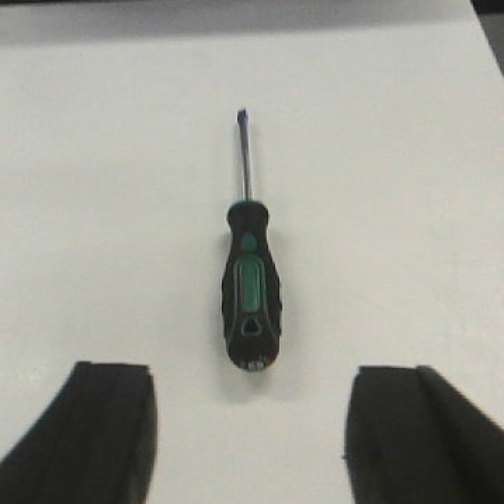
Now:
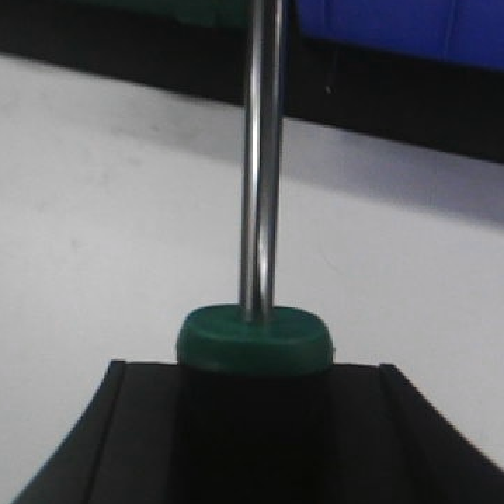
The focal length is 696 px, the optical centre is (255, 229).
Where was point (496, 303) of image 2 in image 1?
[194, 87]
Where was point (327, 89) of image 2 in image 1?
out of view
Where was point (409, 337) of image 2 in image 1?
[121, 130]
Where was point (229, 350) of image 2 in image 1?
moved
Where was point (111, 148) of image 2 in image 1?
out of view
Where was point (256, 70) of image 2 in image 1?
moved
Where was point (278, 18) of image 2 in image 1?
moved
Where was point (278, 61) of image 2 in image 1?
moved
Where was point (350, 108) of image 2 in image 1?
out of view
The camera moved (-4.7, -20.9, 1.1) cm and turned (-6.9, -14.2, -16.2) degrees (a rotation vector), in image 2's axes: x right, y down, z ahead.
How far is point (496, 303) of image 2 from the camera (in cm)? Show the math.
Same point in image 1: (194, 87)
Lens distortion: small
Without the rotation = (194, 87) rotated by (6.9, 14.2, 16.2) degrees = (423, 8)
Disparity in y = 8 - 303 = -295 px
Pixels from centre = 8 - 229 = -221 px
Depth = (focal length * move down - pixels from centre * move ahead) / disparity = (696 * (-20.9) - (-221) * 1.1) / (-295) = (-14546.4 - (-243.1)) / (-295) = -14303.3 / (-295) = 48.5 cm
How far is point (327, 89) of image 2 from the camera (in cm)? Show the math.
Same point in image 1: out of view, so can't triangulate
Estimated depth ≈ 58.1 cm
